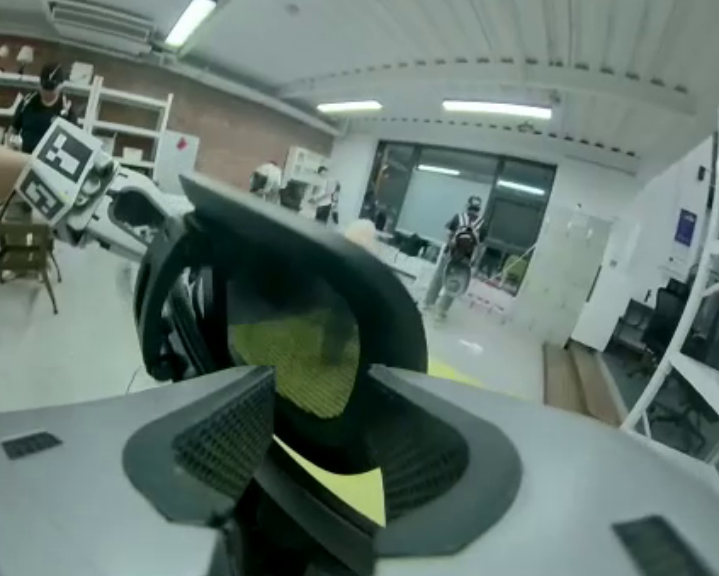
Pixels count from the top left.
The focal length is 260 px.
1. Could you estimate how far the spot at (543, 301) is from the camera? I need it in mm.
3409 millimetres
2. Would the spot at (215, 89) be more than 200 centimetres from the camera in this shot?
yes
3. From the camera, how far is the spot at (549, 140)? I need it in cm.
331 centimetres
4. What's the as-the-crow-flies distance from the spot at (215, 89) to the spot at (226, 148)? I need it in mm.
1096 millimetres
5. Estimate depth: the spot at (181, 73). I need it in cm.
259 centimetres
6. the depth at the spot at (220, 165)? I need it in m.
3.88 metres
